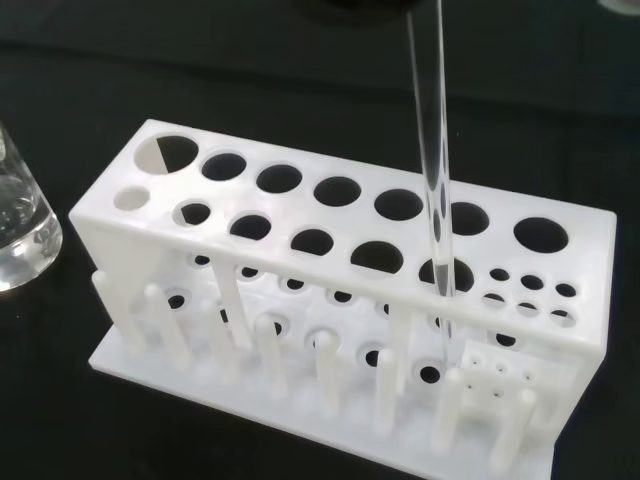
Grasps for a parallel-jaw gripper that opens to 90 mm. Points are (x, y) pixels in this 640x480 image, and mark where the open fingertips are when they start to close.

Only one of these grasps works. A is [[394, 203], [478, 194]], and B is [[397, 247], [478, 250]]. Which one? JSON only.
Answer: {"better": "A", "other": "slips"}

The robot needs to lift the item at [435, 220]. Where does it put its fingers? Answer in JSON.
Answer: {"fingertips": [[398, 186], [472, 188]]}

